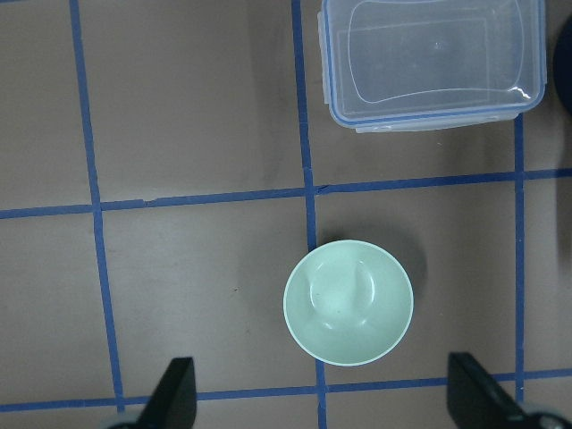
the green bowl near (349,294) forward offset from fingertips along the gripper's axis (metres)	0.315
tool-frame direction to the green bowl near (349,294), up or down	down
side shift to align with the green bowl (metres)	0.057 right
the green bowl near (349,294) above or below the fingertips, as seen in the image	above
